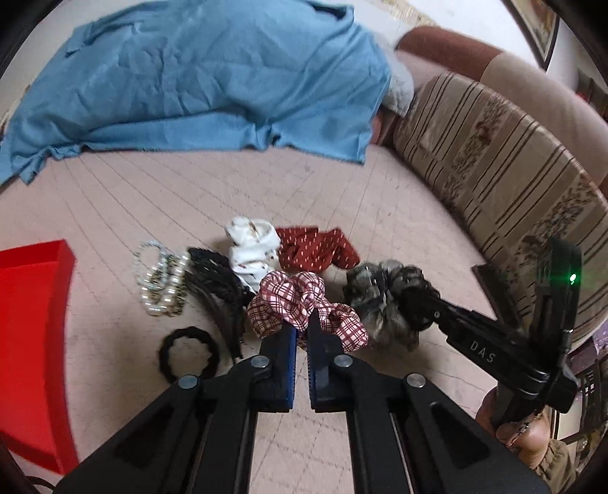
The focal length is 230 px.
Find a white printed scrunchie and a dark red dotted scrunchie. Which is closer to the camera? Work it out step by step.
White printed scrunchie: pixel (253, 247), depth ≈ 19.7 cm
Dark red dotted scrunchie: pixel (315, 249), depth ≈ 22.1 cm
Depths: 19.7 < 22.1
Closer to the camera: white printed scrunchie
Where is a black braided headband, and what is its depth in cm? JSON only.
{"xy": [219, 289], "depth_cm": 19.3}
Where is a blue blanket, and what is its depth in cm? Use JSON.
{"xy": [198, 76], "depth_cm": 30.5}
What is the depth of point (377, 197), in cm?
41.3
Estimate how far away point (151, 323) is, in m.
0.179
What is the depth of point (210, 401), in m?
0.063
